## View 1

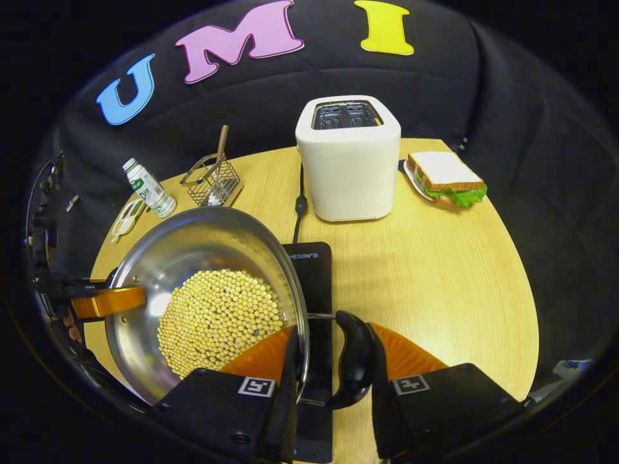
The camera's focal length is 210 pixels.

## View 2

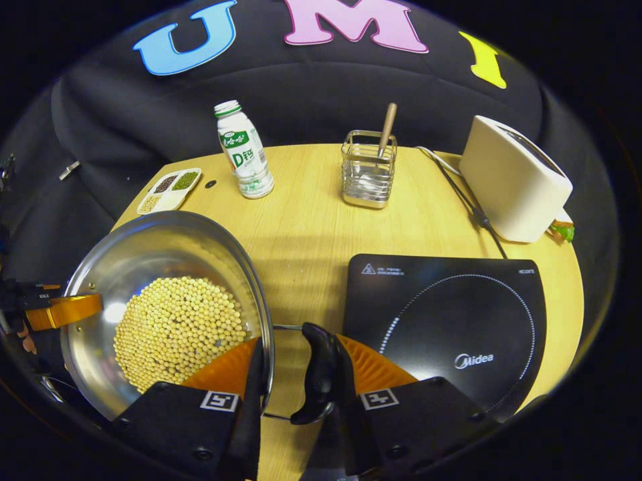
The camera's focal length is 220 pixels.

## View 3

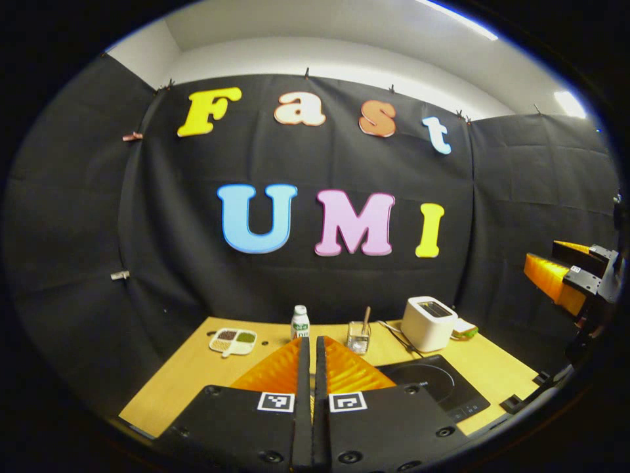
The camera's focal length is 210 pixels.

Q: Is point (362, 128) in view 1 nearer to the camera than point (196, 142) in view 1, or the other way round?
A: Point (362, 128) in view 1
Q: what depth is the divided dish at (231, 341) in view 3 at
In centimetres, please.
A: 62.0cm
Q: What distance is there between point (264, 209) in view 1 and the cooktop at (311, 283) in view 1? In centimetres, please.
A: 22.4cm
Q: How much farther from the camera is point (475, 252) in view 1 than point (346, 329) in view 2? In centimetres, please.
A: 4.9cm
